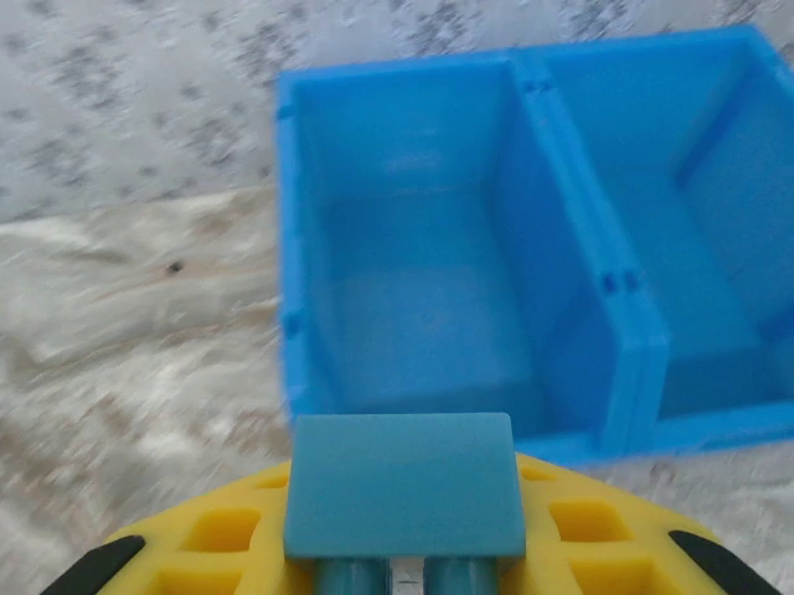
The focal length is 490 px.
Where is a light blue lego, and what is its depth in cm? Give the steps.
Location: (400, 486)
Edge pixels: (288, 504), (520, 504)
Apparent size = 520 - 288 = 232 px
Physical size ≈ 2.9 cm
Distance from the camera = focal length × physical size / apparent size = 490 × 2.9 / 232 = 6.1 cm
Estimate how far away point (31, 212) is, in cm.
39.4
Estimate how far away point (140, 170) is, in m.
0.38
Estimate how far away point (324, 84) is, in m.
0.29
